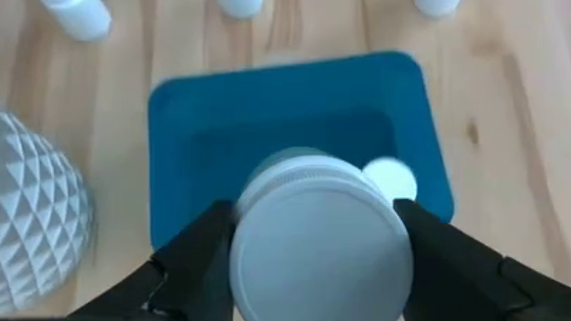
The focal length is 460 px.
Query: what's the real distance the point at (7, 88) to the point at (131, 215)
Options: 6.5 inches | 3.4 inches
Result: 6.5 inches
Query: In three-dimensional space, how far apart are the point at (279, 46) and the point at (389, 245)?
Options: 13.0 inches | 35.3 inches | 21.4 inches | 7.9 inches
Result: 13.0 inches
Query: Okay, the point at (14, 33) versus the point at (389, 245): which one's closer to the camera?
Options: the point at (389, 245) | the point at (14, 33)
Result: the point at (389, 245)
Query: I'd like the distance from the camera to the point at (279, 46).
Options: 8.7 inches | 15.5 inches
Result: 15.5 inches
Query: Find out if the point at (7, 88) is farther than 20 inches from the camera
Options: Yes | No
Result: No
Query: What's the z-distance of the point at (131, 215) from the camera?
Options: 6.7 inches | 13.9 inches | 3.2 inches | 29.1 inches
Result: 13.9 inches
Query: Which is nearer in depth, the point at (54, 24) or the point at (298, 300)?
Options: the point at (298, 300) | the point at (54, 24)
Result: the point at (298, 300)
